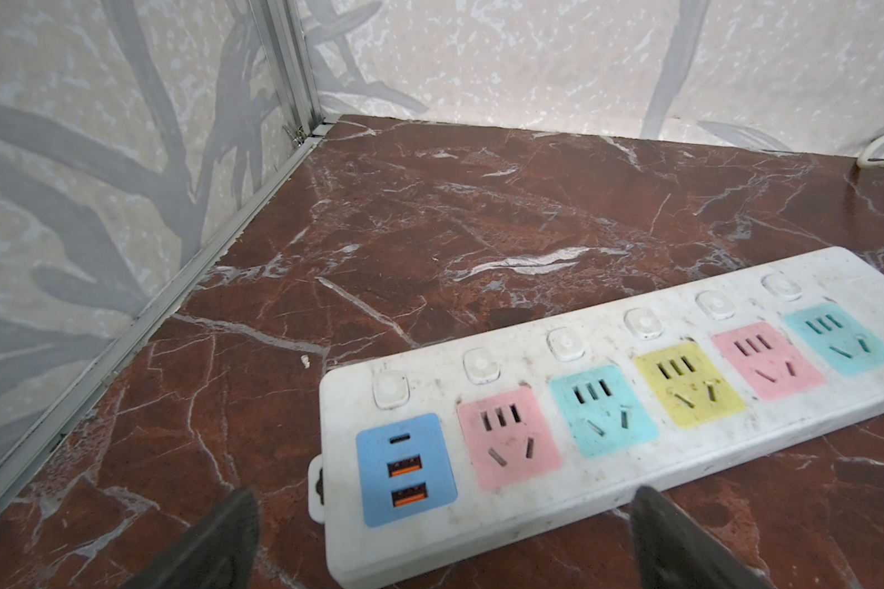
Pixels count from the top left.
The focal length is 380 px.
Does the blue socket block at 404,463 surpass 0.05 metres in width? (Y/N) N
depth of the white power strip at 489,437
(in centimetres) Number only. 15.7
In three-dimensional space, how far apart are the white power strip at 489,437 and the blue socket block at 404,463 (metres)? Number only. 0.036
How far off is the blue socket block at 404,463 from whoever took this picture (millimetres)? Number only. 152
